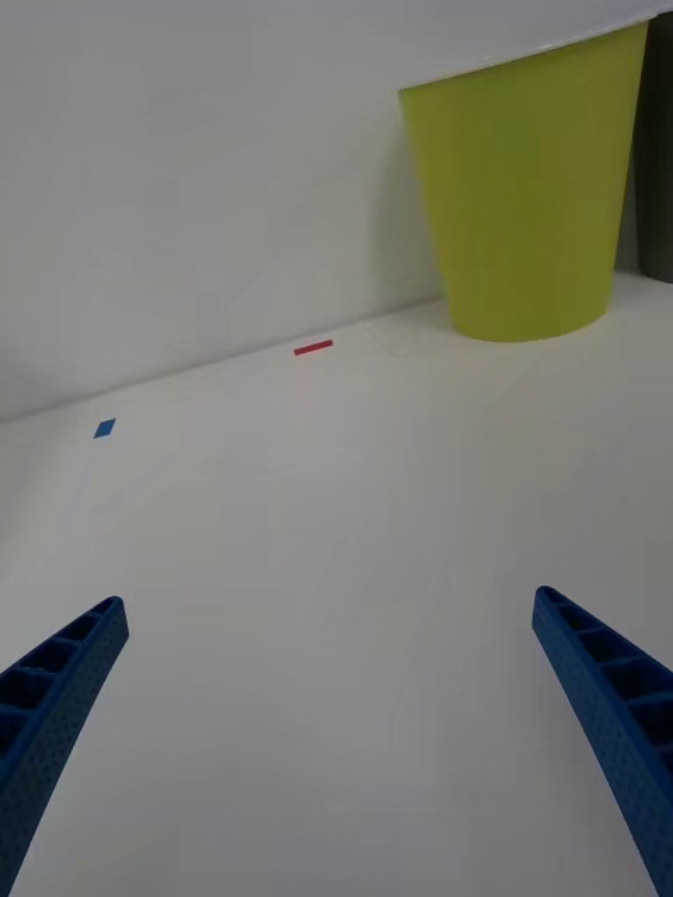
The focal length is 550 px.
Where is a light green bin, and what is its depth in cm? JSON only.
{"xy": [526, 198], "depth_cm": 44.6}
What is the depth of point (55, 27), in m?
0.49
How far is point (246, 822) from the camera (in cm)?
20.5
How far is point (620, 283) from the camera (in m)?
0.58
